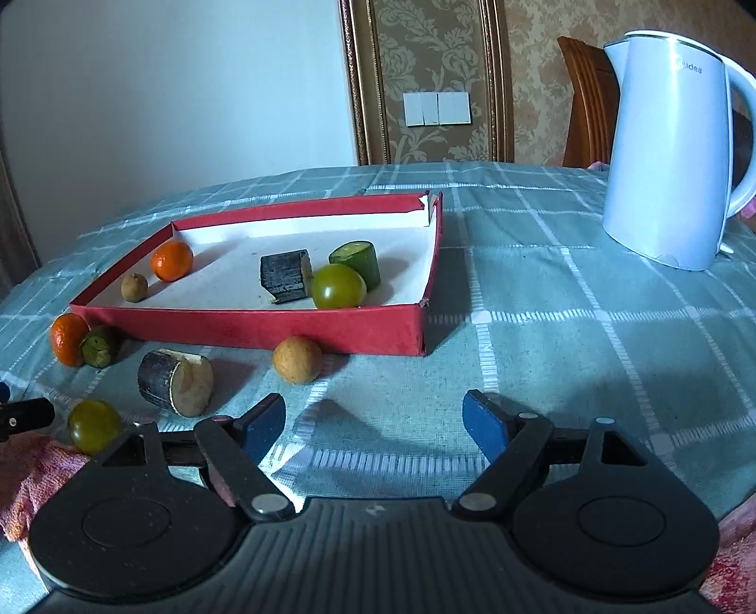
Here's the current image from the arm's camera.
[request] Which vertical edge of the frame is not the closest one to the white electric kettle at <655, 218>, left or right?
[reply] Left
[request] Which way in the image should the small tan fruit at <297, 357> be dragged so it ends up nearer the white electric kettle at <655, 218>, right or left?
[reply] Right
